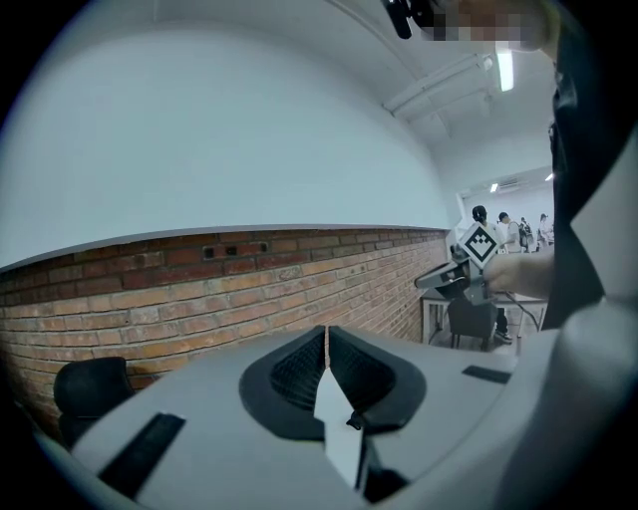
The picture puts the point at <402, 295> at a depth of 111.6 centimetres.
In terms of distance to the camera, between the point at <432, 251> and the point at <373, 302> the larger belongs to the point at <432, 251>.
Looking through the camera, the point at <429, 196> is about 143.7 centimetres away.
